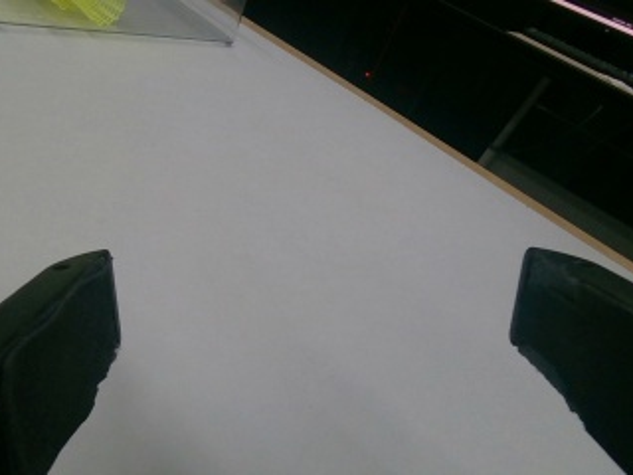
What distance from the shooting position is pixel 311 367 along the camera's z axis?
0.17m

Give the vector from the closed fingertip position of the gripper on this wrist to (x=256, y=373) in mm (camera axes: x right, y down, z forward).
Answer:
(-22, 45, 48)

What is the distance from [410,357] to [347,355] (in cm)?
3.5

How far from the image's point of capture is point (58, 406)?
0.210 ft

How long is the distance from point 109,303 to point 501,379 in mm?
199

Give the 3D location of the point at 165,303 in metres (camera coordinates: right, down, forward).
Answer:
(-0.061, 0.026, 0.167)

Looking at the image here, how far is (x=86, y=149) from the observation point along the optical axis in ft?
0.72

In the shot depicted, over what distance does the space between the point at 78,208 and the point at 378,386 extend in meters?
0.15

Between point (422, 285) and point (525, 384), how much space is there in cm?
7.0

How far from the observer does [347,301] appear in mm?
215

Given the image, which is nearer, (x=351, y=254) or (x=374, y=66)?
(x=351, y=254)

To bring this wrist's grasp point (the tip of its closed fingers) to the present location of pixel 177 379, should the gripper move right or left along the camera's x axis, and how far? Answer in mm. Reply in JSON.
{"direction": "left", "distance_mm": 47}

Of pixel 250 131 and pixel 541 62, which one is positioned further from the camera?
pixel 541 62

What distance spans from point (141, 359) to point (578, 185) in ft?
5.84

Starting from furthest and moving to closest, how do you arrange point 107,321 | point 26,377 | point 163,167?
point 163,167 > point 107,321 > point 26,377

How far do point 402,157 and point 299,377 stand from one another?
0.27 metres

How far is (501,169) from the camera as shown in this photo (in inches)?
66.09

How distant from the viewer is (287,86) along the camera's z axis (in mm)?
419

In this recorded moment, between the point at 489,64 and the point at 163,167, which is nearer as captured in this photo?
the point at 163,167

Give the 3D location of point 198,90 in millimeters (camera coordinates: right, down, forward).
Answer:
(-93, -117, 333)

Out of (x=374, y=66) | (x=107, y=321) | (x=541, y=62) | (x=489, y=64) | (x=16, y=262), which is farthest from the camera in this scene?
(x=374, y=66)

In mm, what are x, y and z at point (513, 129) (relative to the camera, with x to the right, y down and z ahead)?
(702, -388, 1609)

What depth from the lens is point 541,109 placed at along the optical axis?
1.56m

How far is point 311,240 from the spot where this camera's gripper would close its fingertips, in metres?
0.13

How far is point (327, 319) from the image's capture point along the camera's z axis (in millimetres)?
199

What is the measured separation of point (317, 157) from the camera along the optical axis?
327 mm

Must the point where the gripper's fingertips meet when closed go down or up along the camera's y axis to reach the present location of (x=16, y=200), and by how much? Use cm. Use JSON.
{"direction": "up", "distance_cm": 2.2}
